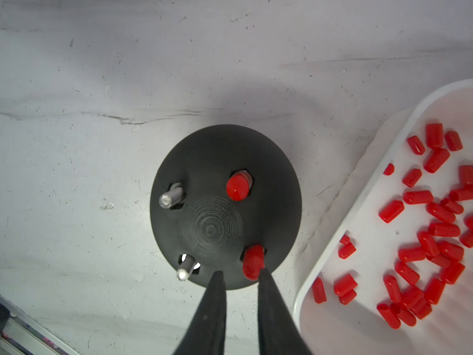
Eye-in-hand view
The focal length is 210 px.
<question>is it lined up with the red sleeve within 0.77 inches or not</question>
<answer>yes</answer>
